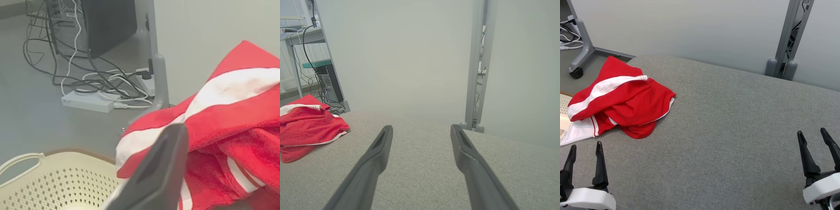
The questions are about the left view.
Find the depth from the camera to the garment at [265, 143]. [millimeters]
277 mm
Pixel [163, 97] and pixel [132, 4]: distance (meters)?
1.123 m
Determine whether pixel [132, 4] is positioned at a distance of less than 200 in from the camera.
Yes
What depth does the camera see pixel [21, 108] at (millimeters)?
1478 mm
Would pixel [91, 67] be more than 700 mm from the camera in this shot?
Yes
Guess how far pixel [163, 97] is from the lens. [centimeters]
117.0 cm
